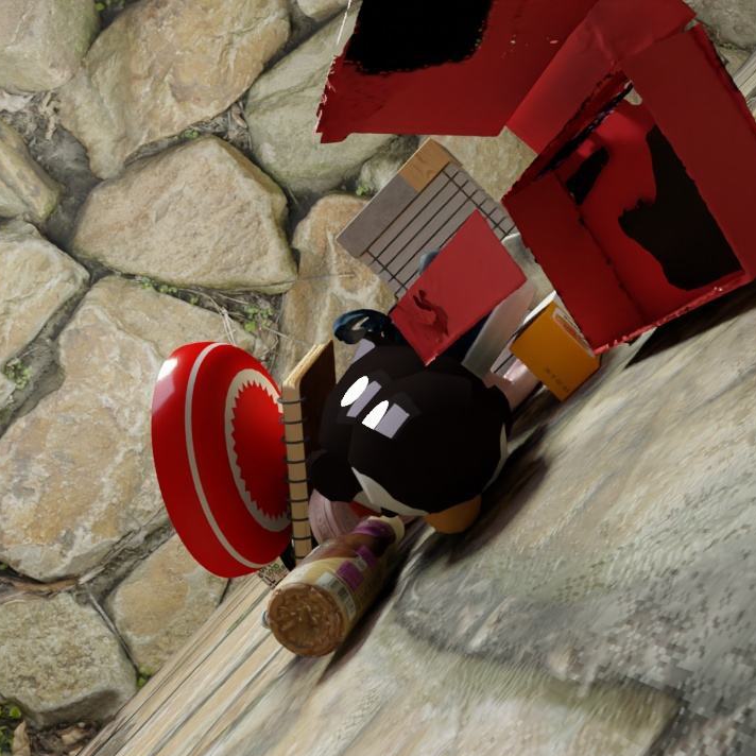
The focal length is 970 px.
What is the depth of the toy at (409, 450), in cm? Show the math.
Endpoints: (323, 409), (506, 460)
Physical size ≈ 13.2 cm
Size in the image = √((506 − 323)² + (460 − 409)²) = 190 px
Distance from the camera = focal length × physical size / size in the image = 970 × 13.2 / 190 = 67.4 cm
